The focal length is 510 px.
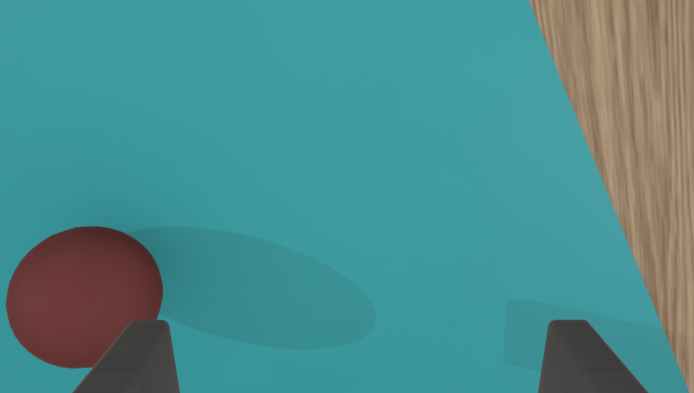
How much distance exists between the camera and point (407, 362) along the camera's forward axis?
0.580ft

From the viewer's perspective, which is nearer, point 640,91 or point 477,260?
point 640,91

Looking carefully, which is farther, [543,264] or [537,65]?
[543,264]

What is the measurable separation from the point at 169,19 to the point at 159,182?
4.8cm

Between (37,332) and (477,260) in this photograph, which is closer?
(37,332)

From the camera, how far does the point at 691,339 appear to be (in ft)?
0.554

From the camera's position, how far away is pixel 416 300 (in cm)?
16.7

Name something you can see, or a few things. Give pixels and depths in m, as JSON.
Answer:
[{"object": "ball", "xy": [81, 294], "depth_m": 0.128}]

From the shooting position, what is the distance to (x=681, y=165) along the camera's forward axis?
0.479 feet

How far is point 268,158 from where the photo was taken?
0.490 feet

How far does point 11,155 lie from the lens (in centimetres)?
15.2

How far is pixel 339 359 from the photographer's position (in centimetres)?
17.7

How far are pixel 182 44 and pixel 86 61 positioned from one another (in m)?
0.028

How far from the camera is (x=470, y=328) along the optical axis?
17.0cm

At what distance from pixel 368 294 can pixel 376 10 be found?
8.7 centimetres

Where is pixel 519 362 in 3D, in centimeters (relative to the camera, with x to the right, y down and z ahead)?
(5.9, 5.7, 17.5)

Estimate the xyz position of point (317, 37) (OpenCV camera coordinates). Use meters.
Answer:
(-0.008, -0.042, 0.136)

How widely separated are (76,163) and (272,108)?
0.062m
